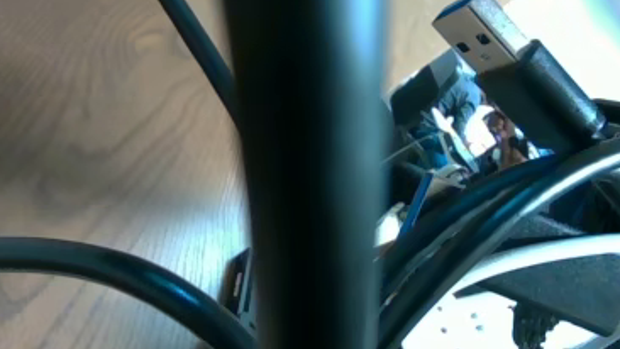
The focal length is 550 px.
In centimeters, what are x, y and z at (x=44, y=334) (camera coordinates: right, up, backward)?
(-17.6, -10.7, -36.8)

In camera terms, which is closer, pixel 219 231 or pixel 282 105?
pixel 282 105

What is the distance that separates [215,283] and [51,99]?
231mm

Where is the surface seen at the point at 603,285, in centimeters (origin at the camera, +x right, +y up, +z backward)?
(8.6, -3.3, -15.7)

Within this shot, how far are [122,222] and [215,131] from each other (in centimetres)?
27.0

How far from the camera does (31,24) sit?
0.54 metres

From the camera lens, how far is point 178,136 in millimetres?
652

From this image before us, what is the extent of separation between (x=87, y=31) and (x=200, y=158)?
0.19 meters

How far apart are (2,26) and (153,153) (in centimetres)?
17.9

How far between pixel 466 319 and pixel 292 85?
38.9cm

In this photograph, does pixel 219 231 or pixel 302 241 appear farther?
pixel 219 231

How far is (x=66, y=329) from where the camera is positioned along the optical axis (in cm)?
38.4

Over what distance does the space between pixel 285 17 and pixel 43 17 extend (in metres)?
0.59

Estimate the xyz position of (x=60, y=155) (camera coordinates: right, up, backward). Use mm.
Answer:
(-212, 16, -474)

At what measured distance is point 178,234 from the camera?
0.55m

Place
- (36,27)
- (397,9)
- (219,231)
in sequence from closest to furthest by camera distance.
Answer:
(36,27)
(219,231)
(397,9)

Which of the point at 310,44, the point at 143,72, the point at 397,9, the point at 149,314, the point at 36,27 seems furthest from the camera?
the point at 397,9

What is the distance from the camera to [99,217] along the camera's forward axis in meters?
0.47

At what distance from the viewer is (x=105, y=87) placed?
0.58 m

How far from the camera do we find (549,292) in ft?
0.52

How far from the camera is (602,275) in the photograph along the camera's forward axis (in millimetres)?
157

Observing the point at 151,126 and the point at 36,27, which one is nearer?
the point at 36,27

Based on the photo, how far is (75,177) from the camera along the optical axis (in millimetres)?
472
